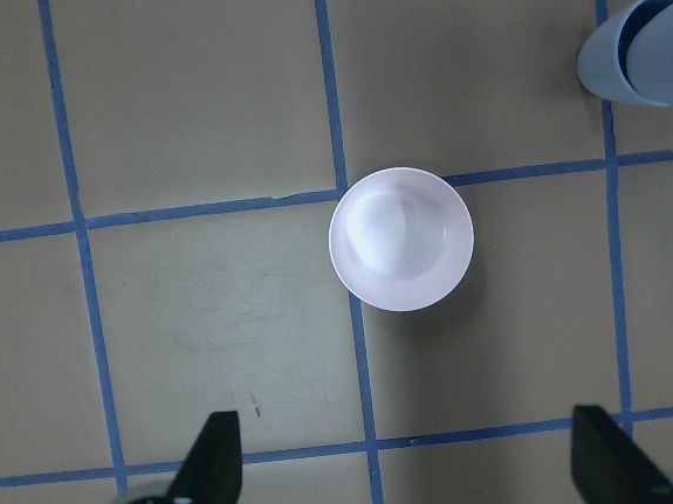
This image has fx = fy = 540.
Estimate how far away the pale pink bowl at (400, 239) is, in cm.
45.1
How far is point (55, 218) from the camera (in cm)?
49.4
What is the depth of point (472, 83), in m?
0.477
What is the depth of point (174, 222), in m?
0.493
